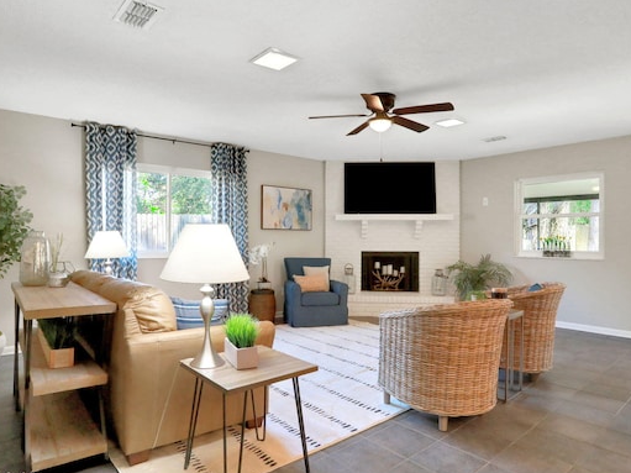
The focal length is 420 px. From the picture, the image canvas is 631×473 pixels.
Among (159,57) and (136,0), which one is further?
(159,57)

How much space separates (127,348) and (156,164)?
3.57 meters

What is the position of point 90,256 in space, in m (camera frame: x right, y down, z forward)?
(-2.25, 0.20, 4.07)

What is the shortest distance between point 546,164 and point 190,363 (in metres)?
5.68

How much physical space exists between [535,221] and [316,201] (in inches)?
128

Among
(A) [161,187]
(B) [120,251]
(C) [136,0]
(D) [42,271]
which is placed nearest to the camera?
(C) [136,0]

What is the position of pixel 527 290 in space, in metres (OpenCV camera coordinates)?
(1.80, 0.46, 3.60)

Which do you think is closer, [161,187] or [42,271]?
[42,271]

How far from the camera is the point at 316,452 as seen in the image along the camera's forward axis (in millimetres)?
2291

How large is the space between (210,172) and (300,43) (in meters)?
3.13

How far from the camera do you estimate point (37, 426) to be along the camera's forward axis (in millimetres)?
2207

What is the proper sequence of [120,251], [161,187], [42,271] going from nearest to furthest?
[42,271]
[120,251]
[161,187]

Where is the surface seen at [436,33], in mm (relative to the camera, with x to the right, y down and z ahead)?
(755, -1269, 2650)

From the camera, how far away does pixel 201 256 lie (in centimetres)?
191

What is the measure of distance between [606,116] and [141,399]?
501 centimetres

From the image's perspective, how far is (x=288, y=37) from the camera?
8.76 feet

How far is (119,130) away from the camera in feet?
15.3

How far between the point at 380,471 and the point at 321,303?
11.5 ft

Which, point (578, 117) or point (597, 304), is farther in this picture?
point (597, 304)

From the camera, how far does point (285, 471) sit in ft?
6.88

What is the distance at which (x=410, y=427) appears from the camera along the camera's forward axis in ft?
8.65

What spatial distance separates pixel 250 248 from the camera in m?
5.99

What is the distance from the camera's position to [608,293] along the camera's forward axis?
537 centimetres
